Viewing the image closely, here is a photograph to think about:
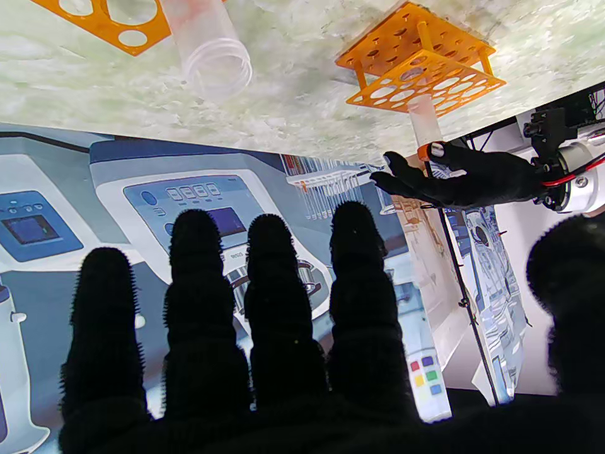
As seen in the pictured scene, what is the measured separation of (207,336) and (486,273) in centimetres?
218.0

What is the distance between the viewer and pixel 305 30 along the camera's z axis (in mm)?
332

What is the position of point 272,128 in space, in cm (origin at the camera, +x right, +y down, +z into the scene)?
(-4.9, -15.7, 55.1)

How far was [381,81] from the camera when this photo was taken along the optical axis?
36.4 cm

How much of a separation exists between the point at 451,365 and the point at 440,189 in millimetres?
2809

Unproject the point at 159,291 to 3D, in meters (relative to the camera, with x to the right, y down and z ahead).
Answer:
(-0.241, 0.109, 0.568)

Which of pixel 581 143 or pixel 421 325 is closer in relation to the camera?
pixel 581 143

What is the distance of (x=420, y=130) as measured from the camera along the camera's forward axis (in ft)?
1.40

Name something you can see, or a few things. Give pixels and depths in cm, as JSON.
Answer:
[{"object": "uncapped tube", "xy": [207, 45], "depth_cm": 14.5}]

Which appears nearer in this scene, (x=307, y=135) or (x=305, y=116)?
(x=305, y=116)

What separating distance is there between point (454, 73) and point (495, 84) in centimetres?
10.4

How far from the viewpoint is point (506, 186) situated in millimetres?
387

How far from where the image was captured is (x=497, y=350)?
1.74 meters

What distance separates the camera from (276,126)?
0.54 metres

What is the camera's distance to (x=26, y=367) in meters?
0.40

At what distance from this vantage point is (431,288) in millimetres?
2670

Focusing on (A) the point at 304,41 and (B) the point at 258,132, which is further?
(B) the point at 258,132

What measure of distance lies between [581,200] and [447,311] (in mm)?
2637
